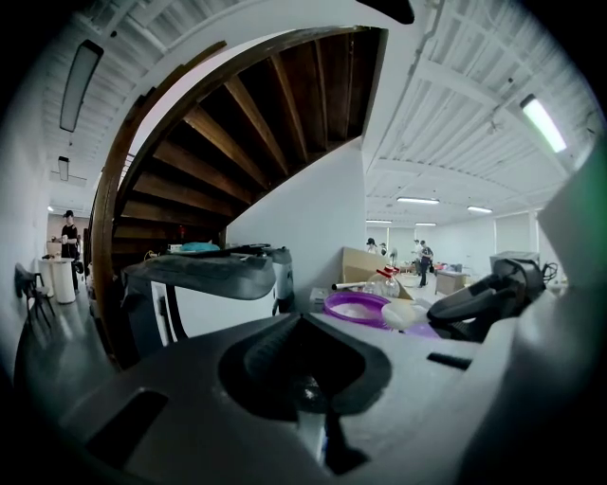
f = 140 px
From where this photo was taken, how far away is pixel (x=429, y=188)? 2.64 m.
Kindly provide the distance between pixel (x=274, y=224) and pixel (x=365, y=171). 1.75 m.
Give the depth of pixel (x=424, y=275) relative to the camera. 4.06 m.
Please estimate how far pixel (x=226, y=138) lies from pixel (x=305, y=165). 0.94 m.
